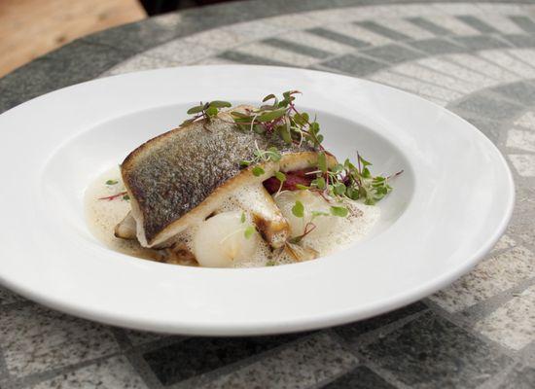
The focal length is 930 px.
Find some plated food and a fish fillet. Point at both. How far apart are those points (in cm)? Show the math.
Plated food: pixel (237, 190), depth ≈ 48.6 cm
Fish fillet: pixel (201, 176), depth ≈ 48.4 cm
Difference in the image plane ≈ 2.0 cm
Depth difference = 48.6 - 48.4 = 0.2 cm
Total distance = sqrt(difference in the image plane^2 + depth difference^2) = sqrt(2.0^2 + 0.2^2) = 2.0 cm
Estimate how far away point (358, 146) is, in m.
0.581
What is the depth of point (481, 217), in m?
0.446
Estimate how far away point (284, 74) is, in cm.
63.2
